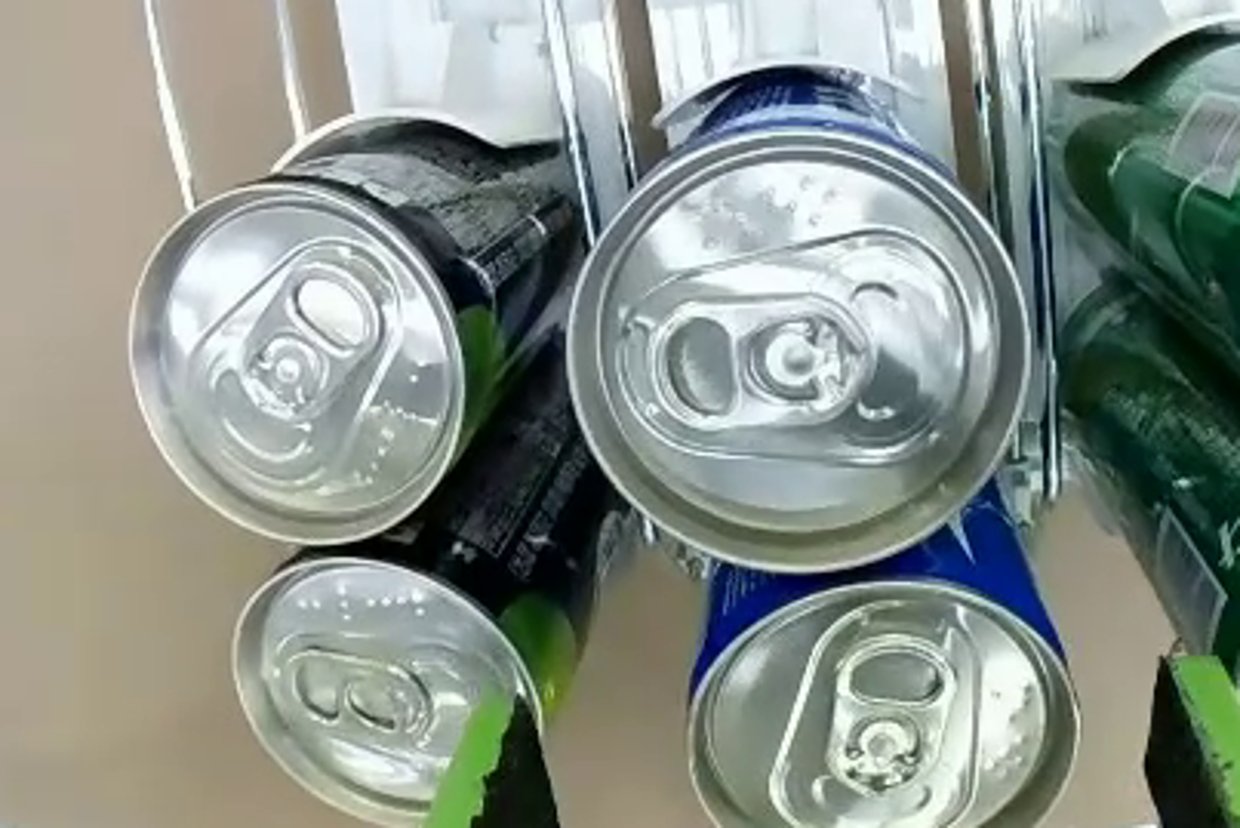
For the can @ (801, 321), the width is 5.1 cm.
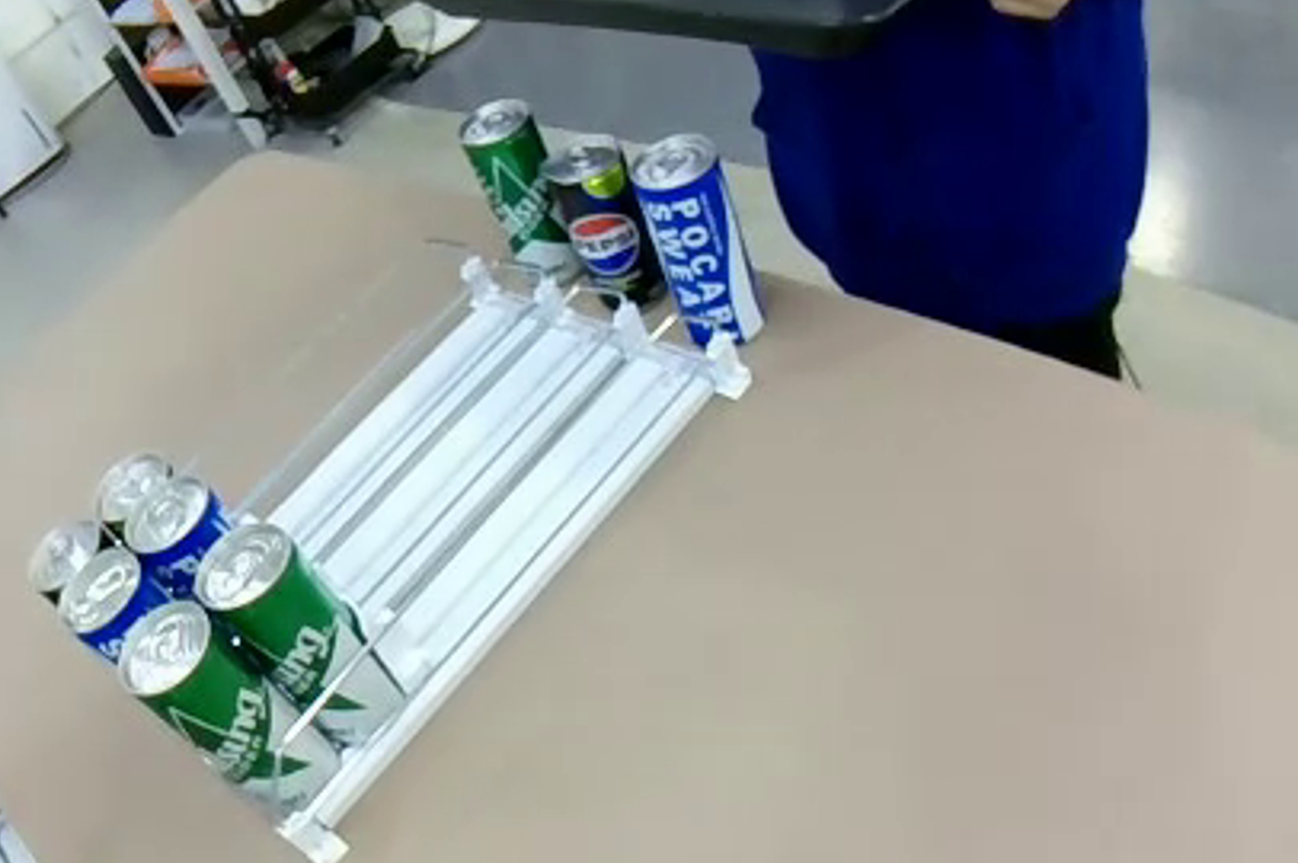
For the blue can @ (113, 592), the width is 4.9 cm.
